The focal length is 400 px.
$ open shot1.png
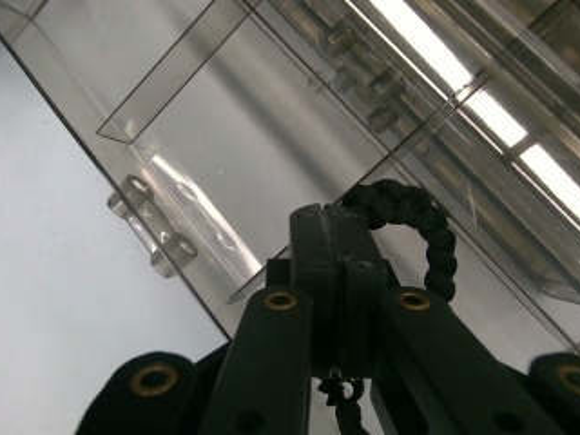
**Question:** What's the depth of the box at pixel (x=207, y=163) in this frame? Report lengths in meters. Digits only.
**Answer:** 0.205

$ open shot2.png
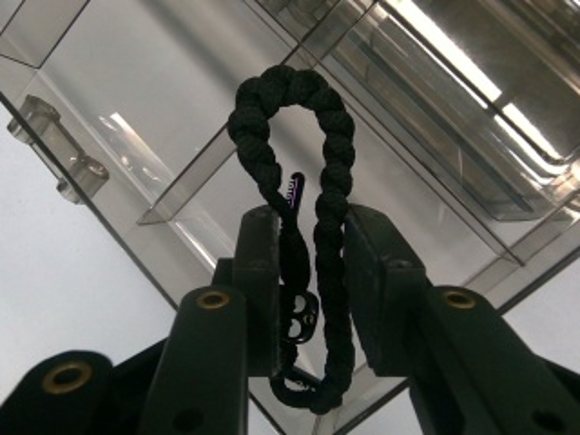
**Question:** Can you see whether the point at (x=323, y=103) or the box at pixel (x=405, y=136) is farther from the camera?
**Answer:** box at pixel (x=405, y=136)

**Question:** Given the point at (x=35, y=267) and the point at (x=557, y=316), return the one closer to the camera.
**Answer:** point at (x=557, y=316)

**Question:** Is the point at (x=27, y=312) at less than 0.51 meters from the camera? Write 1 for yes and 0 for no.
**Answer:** 1

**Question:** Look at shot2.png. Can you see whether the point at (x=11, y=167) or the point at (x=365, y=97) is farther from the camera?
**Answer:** point at (x=11, y=167)

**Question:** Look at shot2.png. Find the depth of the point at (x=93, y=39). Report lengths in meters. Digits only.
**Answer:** 0.194

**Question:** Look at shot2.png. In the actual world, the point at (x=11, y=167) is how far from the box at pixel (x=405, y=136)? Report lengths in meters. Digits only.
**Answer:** 0.201

